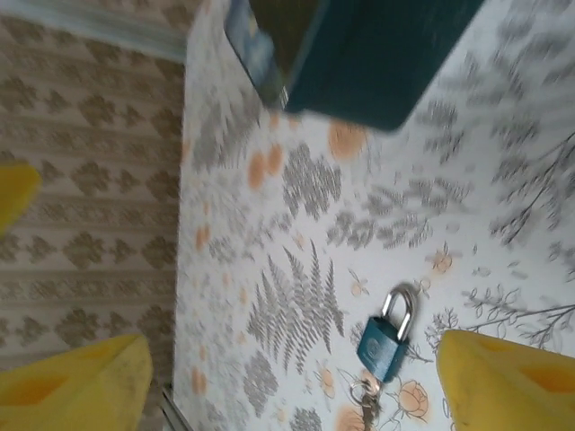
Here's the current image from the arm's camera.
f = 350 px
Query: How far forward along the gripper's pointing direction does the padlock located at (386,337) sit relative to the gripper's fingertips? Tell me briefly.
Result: Close to 6.4cm.
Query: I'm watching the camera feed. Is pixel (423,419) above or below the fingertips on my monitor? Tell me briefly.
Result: Pixel (423,419) appears below the fingertips in the picture.
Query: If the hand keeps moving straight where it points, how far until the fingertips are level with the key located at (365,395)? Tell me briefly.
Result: 6.8cm forward.
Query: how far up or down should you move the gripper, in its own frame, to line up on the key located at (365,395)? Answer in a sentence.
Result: The key located at (365,395) is 10.7cm down.
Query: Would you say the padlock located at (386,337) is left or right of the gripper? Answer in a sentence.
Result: I'd say right.
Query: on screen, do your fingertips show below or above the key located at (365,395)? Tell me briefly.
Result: The fingertips appear above the key located at (365,395) in the photo.
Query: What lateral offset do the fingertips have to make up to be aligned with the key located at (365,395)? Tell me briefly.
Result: Best guess: 4.2cm to the right.
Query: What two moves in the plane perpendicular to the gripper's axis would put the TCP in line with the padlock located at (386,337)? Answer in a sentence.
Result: Move the gripper 4.8cm to the right and 5.9cm down.
